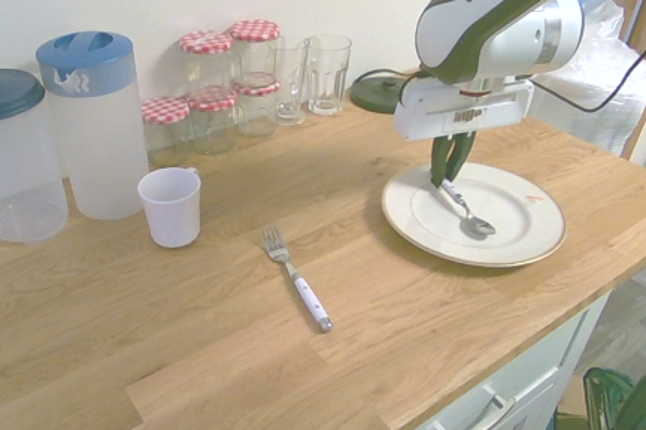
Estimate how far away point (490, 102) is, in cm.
79.6
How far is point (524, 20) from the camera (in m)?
0.599
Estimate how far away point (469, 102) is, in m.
0.786
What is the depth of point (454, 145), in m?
0.834
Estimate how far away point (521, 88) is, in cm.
78.5
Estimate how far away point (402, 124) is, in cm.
77.6
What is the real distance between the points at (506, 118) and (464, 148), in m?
0.068
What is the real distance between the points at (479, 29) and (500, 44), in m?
0.053
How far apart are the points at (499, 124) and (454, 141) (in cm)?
6.6
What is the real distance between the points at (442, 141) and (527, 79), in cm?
13.2
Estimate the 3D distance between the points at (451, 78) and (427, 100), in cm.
14.0
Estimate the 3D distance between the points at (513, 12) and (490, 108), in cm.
29.1
